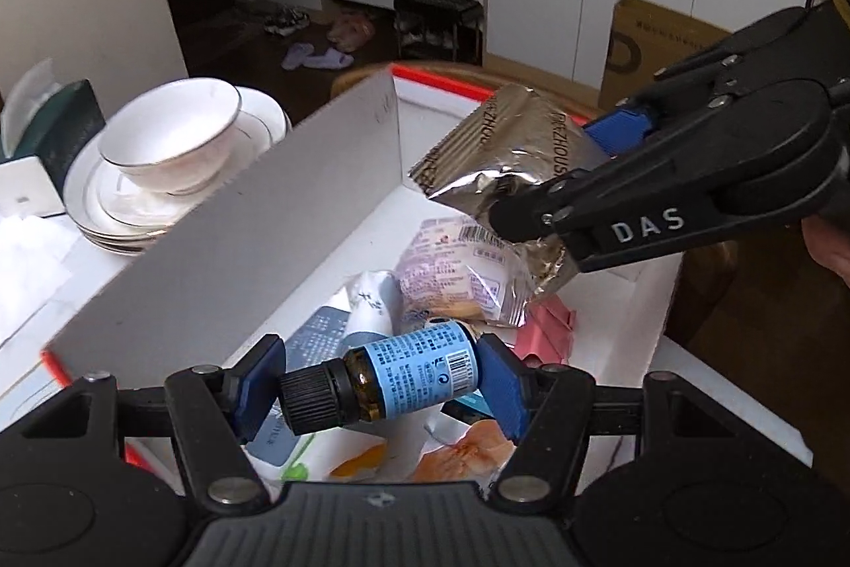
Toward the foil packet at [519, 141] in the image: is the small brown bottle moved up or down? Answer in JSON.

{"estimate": "up"}

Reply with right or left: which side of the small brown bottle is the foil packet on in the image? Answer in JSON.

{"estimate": "right"}

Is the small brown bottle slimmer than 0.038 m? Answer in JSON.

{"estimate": true}

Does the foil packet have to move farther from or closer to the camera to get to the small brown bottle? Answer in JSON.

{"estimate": "closer"}

